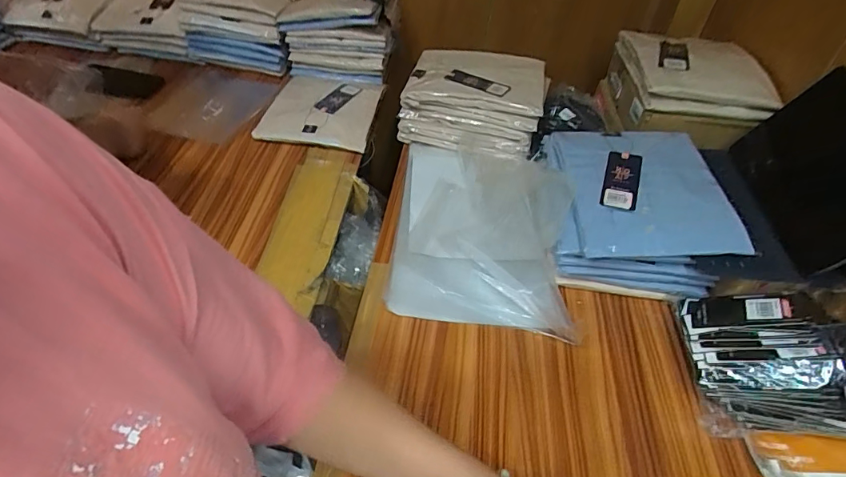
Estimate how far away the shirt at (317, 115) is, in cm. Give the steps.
Edges: (251, 135), (384, 86)
Physical span ≈ 29.1 cm
Apparent span = √((384 - 251)² + (135 - 86)²) = 142 px
Focal length ≈ 460 px
Distance from the camera = focal length · physical span / apparent span = 460 · 29.1 / 142 = 94.3 cm
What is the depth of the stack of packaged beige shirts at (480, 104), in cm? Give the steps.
Edges: (402, 90), (543, 111)
Physical span ≈ 28.4 cm
Apparent span = √((543 - 402)² + (111 - 90)²) = 143 px
Distance from the camera = focal length · physical span / apparent span = 460 · 28.4 / 143 = 91.4 cm
